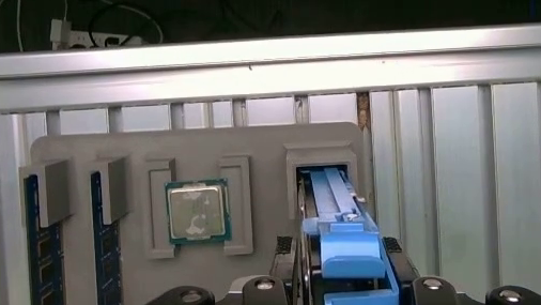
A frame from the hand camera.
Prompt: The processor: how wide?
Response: 36 millimetres.

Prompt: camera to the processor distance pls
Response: 250 millimetres.

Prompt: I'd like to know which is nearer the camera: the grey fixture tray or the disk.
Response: The disk.

